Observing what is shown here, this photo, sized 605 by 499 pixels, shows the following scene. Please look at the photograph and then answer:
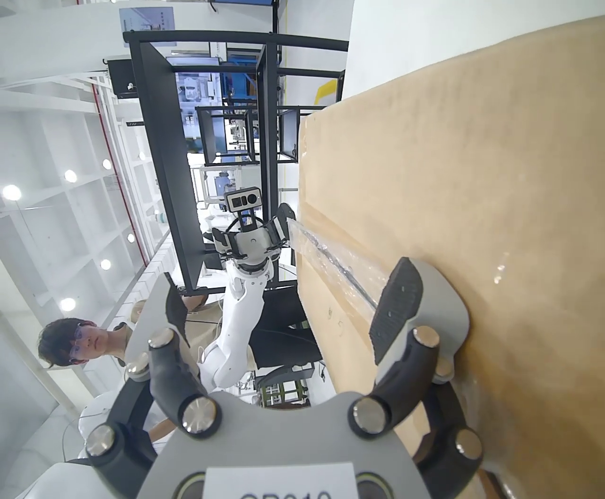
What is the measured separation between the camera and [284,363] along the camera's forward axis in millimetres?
885

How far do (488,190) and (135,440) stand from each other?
4.75 inches

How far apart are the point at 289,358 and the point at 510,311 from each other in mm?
922

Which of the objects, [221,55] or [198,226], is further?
[221,55]

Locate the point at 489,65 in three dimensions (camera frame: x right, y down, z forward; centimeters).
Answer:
(6.2, -5.9, 6.5)

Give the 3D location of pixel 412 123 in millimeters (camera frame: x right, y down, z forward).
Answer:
(51, -54, 94)

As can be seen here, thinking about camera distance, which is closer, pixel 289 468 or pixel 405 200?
pixel 289 468

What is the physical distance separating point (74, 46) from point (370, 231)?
4.409 m

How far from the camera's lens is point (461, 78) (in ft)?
0.234

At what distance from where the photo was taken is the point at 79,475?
0.338 metres

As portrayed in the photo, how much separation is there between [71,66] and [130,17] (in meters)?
0.998

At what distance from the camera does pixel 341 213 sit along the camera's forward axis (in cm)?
16.8

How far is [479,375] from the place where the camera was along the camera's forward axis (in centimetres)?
7.3

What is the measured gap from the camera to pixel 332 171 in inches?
6.96

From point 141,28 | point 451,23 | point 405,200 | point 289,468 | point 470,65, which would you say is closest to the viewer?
point 289,468

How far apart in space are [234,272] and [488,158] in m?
0.432

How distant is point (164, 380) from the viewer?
6.3cm

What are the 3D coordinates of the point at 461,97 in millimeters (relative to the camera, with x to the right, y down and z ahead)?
(57, -52, 72)

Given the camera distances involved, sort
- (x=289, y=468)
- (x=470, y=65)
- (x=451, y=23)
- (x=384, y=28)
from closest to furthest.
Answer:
(x=289, y=468), (x=470, y=65), (x=451, y=23), (x=384, y=28)

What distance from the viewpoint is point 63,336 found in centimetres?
77.0

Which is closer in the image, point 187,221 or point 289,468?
point 289,468

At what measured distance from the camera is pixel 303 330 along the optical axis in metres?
0.955
